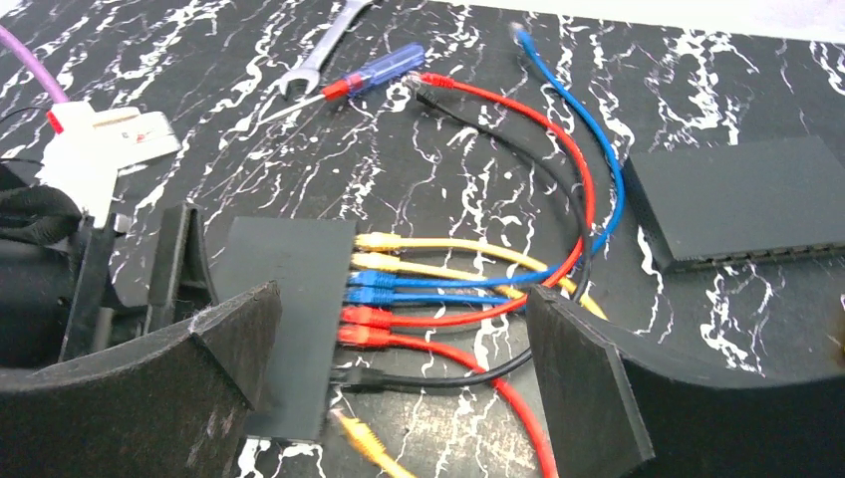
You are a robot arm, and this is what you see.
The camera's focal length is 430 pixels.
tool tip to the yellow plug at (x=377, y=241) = 19.0 centimeters
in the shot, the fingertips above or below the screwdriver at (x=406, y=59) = below
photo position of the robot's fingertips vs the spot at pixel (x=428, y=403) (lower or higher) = higher
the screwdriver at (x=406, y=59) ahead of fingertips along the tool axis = 35.9 centimeters
